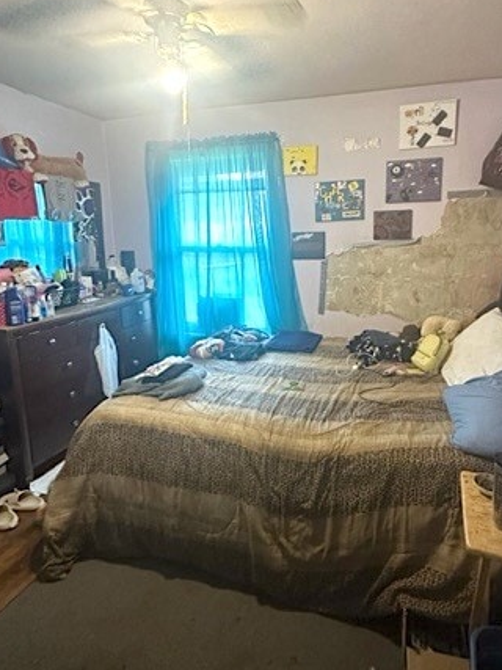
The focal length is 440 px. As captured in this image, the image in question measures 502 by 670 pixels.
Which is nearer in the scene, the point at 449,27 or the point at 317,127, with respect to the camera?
the point at 449,27

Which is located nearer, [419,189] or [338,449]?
[338,449]

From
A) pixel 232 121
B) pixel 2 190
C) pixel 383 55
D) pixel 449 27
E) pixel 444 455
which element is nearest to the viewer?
pixel 444 455

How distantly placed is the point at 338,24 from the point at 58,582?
276cm

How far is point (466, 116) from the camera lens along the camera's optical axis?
110 inches

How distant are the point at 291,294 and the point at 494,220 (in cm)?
155

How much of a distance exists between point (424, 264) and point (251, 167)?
1507 millimetres

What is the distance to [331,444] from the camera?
173cm

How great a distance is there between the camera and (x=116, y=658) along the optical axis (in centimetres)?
165

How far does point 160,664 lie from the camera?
1615mm

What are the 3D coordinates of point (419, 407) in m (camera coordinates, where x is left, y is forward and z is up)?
(-0.78, 1.99, -0.33)

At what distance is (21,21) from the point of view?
6.39ft

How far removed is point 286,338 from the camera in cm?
321

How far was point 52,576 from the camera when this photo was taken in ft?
6.60

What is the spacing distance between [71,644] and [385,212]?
296 centimetres

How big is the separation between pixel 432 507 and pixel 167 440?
3.49 ft

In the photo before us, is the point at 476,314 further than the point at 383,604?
Yes

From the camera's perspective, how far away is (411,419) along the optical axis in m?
1.85

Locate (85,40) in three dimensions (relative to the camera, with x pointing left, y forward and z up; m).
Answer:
(0.81, 2.15, 1.46)

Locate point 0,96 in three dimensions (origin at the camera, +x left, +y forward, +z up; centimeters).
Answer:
(162, 290, 156)

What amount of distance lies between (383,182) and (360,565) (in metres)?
2.50

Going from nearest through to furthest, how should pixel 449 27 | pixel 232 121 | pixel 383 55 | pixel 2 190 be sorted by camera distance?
pixel 449 27 → pixel 383 55 → pixel 2 190 → pixel 232 121

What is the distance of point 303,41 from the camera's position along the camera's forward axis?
2.13 meters
